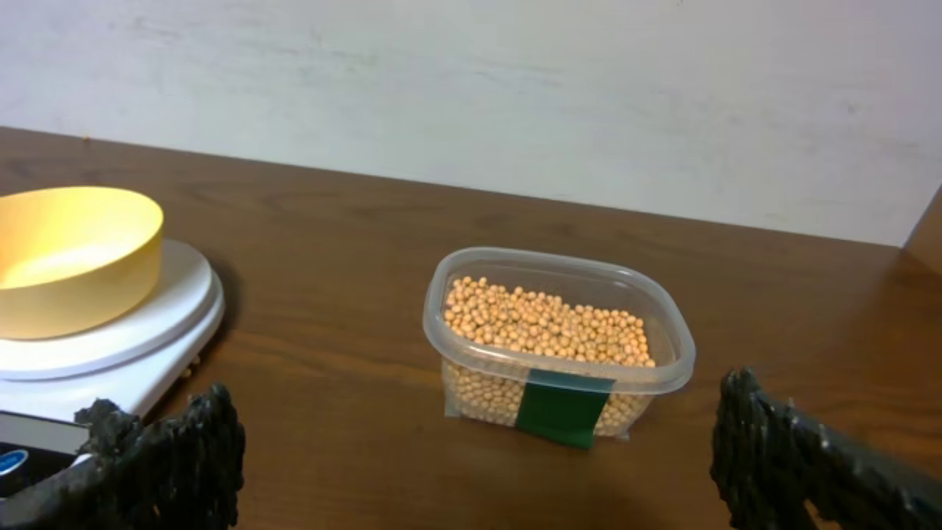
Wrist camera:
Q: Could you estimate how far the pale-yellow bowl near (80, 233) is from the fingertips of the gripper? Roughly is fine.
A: 35 centimetres.
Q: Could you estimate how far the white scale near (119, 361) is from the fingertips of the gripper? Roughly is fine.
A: 27 centimetres.
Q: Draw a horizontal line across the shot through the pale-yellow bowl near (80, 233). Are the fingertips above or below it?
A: Below.
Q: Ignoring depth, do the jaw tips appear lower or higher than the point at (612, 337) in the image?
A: Lower.
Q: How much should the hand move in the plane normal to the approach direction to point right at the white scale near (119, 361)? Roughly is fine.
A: Left by 20 centimetres, down by 9 centimetres.
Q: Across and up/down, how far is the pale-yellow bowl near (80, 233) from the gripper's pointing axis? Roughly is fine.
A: Left by 27 centimetres, down by 4 centimetres.
